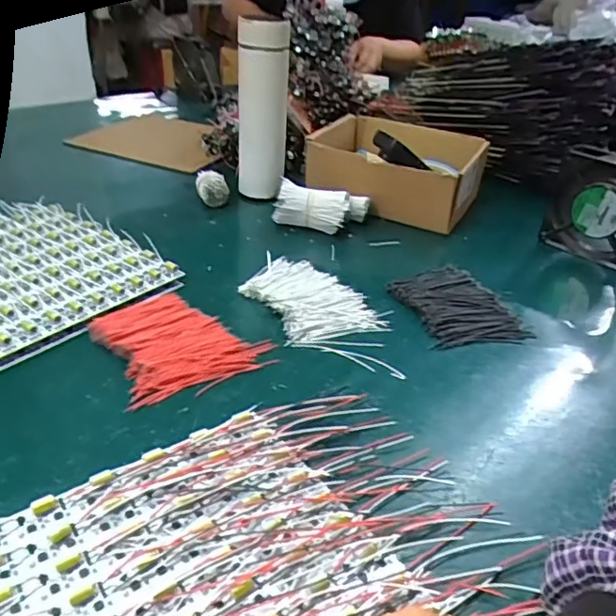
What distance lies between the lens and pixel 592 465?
0.40 m

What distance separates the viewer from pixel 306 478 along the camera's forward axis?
36.2 centimetres

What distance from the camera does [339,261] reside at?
685 millimetres

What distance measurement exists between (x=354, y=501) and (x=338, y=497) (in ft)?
0.03

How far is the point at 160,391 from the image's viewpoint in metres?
0.43

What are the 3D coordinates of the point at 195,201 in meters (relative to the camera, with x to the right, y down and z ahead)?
(-0.161, -0.151, 0.786)

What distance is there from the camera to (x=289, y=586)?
0.30 m

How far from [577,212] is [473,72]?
379 millimetres

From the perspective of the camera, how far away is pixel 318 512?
34.0cm

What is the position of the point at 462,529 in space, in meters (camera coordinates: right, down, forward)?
(0.093, 0.134, 0.333)

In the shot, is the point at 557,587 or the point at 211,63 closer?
the point at 557,587

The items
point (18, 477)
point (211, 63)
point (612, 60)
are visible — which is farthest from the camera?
point (211, 63)

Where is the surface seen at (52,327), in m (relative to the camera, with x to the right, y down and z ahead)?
(-0.222, 0.017, 0.478)

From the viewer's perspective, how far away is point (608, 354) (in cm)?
50.7

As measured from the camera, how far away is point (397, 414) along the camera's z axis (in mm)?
428

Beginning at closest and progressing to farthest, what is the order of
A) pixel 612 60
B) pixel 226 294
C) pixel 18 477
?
pixel 18 477 → pixel 226 294 → pixel 612 60

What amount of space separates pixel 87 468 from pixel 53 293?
220 millimetres

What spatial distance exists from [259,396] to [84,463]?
136mm

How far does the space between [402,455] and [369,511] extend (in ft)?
0.19

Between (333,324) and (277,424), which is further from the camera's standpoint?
(333,324)

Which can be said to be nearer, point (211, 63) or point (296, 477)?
point (296, 477)

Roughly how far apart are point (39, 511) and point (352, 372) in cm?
25.4

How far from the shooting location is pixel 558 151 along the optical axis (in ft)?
2.63
